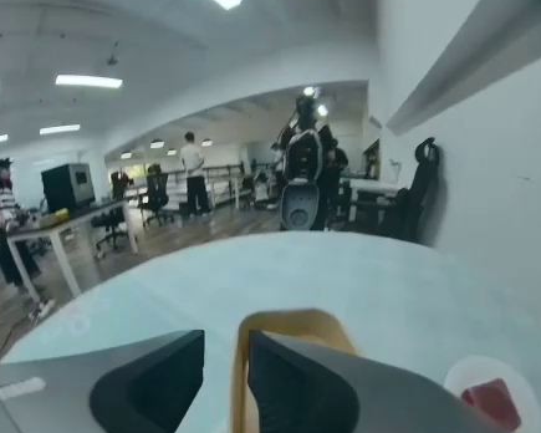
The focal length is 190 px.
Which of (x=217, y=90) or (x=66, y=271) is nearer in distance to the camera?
(x=66, y=271)

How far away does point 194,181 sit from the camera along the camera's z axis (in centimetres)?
353.3

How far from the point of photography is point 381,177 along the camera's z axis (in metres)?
2.604

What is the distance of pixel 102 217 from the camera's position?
2.070 meters

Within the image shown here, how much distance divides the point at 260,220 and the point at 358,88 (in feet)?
9.052

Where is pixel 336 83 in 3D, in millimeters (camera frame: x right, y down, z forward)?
(1048, -1993, 2621)

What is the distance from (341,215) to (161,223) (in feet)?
10.918

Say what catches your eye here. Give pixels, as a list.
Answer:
- container [297, 325]

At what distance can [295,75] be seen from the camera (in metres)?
2.709

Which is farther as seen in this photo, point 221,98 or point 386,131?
point 221,98

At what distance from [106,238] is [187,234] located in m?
1.289

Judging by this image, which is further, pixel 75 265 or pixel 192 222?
pixel 192 222

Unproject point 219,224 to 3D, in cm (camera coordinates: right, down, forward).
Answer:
(-87.6, 13.0, 317.3)

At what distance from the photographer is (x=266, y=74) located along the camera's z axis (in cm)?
285.2

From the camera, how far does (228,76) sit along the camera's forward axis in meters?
3.076

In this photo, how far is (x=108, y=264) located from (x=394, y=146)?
153.55 inches

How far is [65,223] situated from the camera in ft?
2.995

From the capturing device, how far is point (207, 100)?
3387 millimetres
